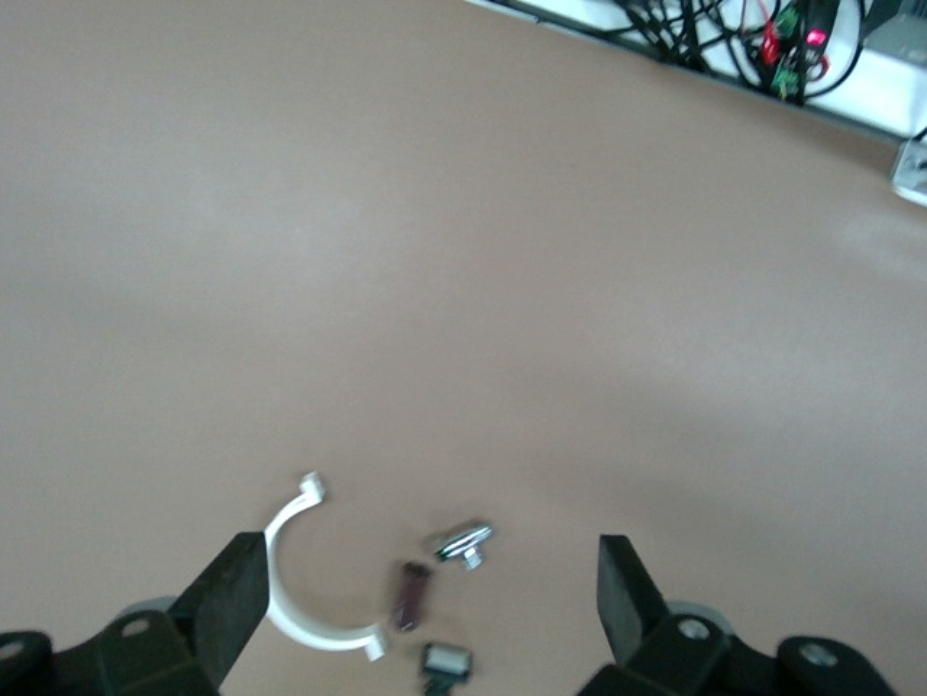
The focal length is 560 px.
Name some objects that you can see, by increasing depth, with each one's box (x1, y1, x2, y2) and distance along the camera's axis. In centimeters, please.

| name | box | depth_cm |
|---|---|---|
| silver metal fitting | [435, 521, 494, 570] | 55.8 |
| silver metal fitting | [421, 642, 472, 696] | 56.2 |
| white curved plastic part | [264, 471, 387, 661] | 56.8 |

